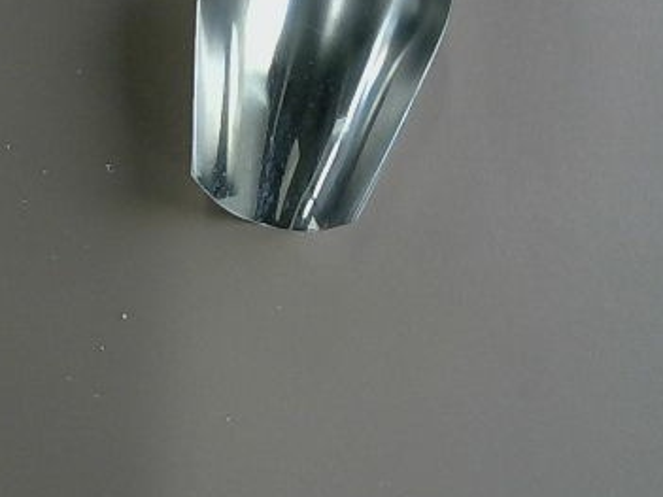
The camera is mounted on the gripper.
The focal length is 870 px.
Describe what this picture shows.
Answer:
The curved, shiny end of a metal scoop reaches in from the top over a plain grey-brown surface with a few tiny pale specks.
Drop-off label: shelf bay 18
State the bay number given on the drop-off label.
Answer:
Bay 18
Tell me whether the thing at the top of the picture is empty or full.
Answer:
The visible part of it looks empty.
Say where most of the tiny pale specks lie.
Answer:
They are scattered on the plain grey-brown surface, mostly to the left of and below the metal scoop.
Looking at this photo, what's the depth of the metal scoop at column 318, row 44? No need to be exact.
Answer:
~339 millimeters
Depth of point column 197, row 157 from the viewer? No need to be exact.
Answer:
~340 millimeters
